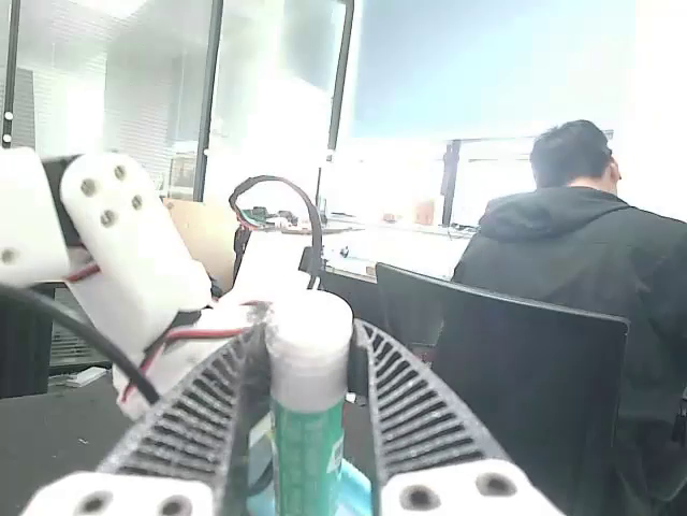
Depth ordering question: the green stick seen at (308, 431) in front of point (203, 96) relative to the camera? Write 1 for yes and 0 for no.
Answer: 1
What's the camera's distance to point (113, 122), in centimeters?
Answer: Approximately 252.9cm
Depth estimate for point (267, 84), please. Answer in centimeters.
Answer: Approximately 298.4cm
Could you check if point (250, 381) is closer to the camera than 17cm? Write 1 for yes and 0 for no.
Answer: 1
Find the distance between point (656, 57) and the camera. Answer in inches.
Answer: Approximately 78.4in
